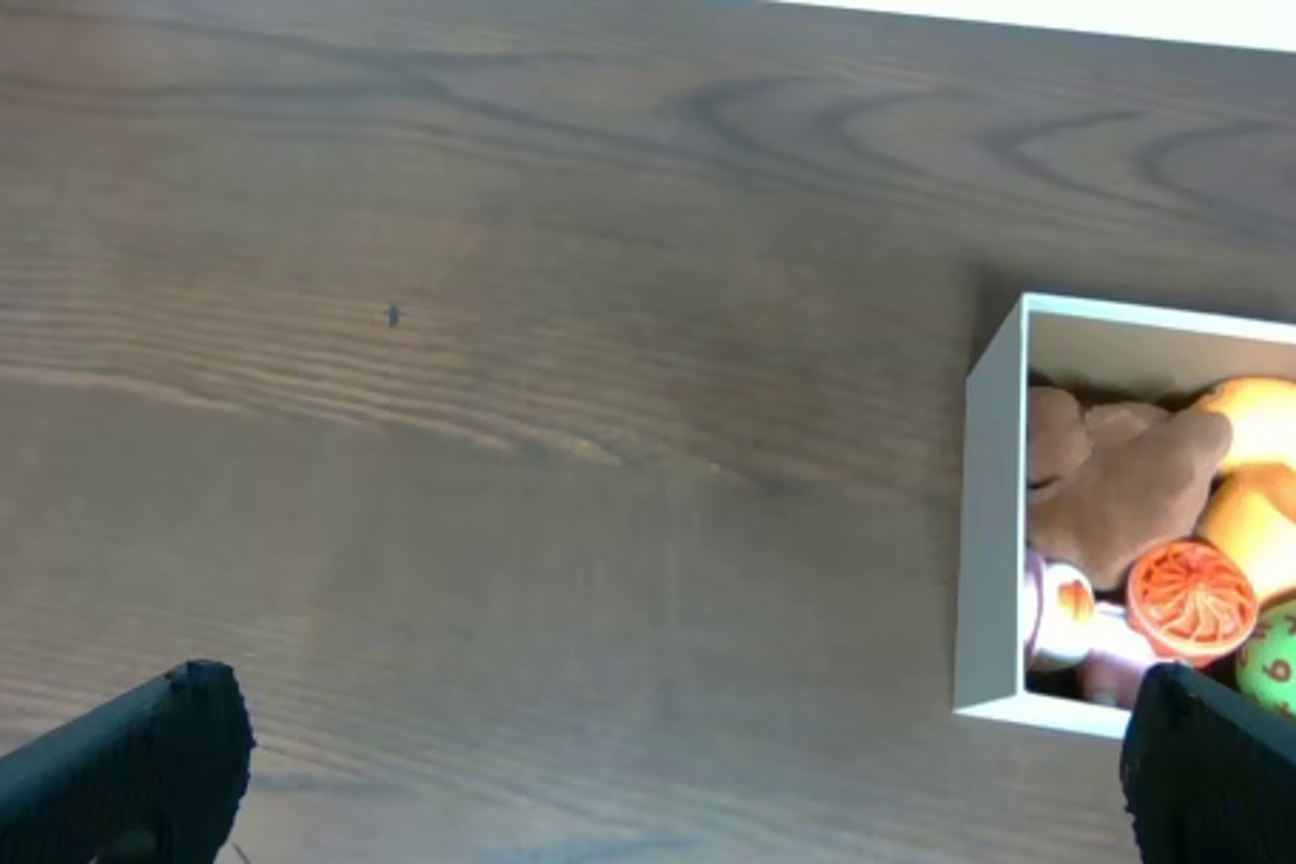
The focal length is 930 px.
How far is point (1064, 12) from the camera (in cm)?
61.7
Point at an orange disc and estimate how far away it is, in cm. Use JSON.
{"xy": [1189, 584], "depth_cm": 40.4}
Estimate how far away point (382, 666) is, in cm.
47.9
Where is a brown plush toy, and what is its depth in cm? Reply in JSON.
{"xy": [1126, 459], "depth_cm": 42.3}
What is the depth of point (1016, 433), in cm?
41.6
